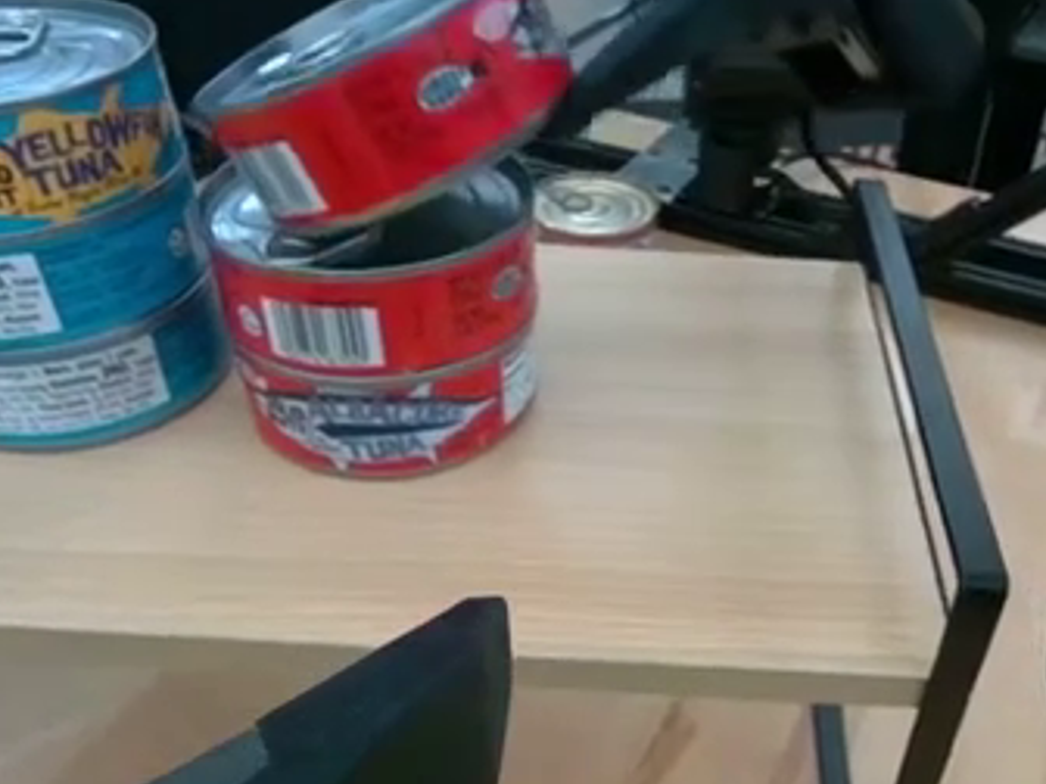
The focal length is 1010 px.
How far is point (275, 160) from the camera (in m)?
0.216
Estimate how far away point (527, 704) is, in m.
0.398
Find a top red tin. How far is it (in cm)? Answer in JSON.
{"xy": [384, 85], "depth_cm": 20.6}
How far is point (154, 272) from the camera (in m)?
0.262
